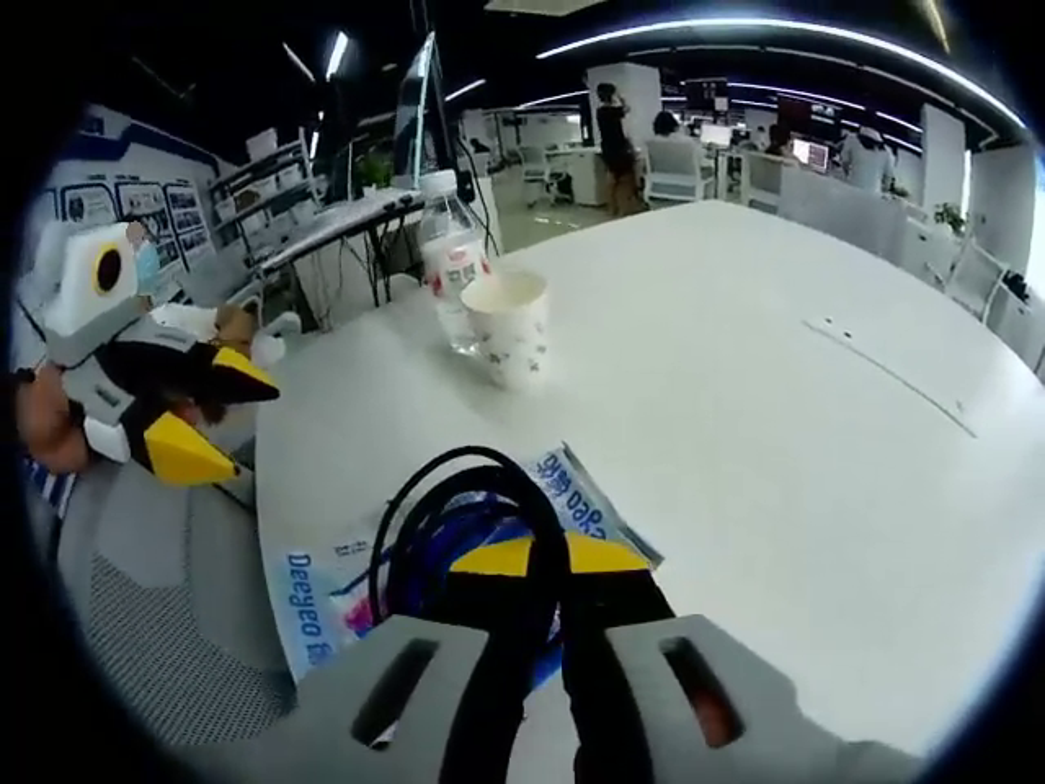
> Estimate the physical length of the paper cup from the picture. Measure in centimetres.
9.9
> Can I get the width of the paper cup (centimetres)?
5.4
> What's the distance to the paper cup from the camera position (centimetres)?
28.3
